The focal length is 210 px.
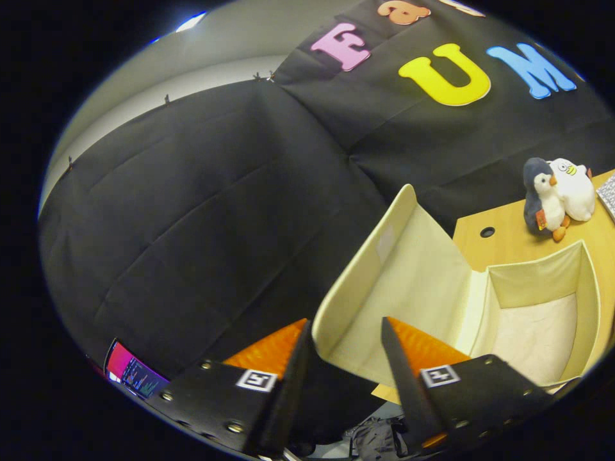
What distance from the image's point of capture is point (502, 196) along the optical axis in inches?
21.92

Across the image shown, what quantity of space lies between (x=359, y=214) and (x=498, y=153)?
0.665 metres

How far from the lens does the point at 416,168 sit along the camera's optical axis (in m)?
0.782

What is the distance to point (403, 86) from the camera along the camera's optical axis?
57.7cm

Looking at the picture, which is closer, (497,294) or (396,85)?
(497,294)

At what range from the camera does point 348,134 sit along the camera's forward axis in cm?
88.6

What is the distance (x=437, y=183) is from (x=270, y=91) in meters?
0.967

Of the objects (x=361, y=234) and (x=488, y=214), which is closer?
(x=488, y=214)

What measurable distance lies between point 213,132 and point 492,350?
1.116 m

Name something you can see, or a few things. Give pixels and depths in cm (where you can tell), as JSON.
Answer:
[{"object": "lit screen", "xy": [134, 374]}, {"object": "small orange tag", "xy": [541, 219]}, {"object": "storage box", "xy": [589, 301]}, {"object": "penguin toy", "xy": [537, 191]}, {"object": "desk", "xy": [505, 224], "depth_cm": 46.0}]

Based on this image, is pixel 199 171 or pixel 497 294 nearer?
pixel 497 294

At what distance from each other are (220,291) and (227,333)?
150 millimetres

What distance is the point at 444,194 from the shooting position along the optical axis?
75.8cm

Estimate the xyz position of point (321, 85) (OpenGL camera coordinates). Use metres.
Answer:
(0.025, 0.807, -0.785)

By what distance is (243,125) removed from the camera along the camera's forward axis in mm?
732

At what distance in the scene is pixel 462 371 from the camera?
0.156 feet

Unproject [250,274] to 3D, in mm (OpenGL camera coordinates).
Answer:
(-181, -153, -628)

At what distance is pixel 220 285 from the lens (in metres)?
0.576
